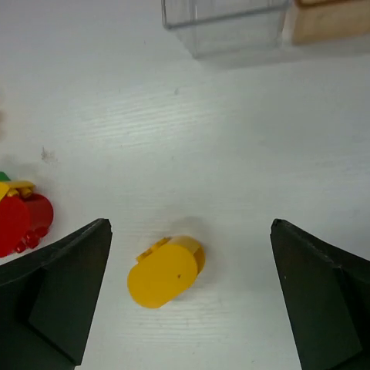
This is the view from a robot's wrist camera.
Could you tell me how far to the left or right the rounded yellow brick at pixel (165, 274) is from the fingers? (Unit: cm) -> Left: 1.8 centimetres.
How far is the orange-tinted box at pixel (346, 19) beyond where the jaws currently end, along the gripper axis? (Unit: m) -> Roughly 0.125 metres.
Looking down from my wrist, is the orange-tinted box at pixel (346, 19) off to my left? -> Nope.
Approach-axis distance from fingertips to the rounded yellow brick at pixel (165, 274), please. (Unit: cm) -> Roughly 1.9 centimetres.
